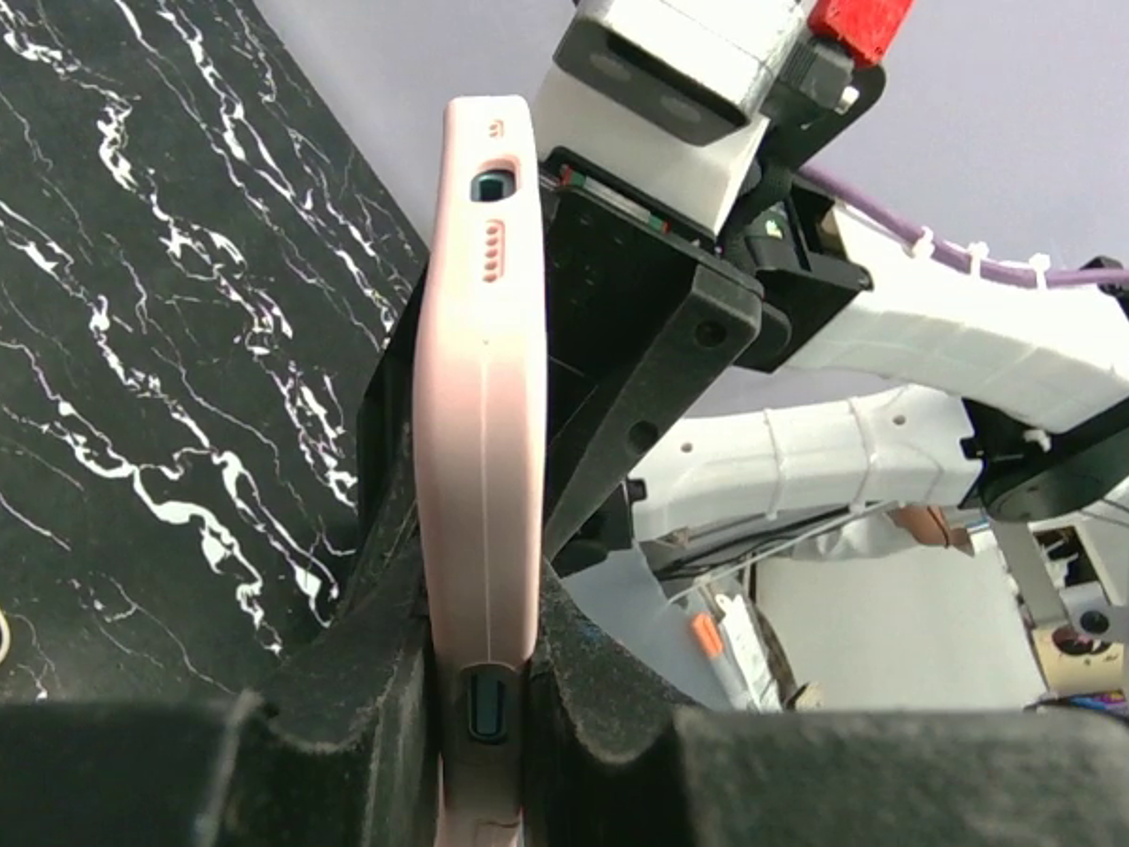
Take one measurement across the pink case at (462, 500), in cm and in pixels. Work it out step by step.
Real span ≈ 1.4 cm
Edges: (417, 500), (541, 500)
Span in pixels = 541 - 417 = 124 px
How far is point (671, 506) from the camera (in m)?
0.478
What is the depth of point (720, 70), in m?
0.164
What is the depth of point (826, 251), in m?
0.317
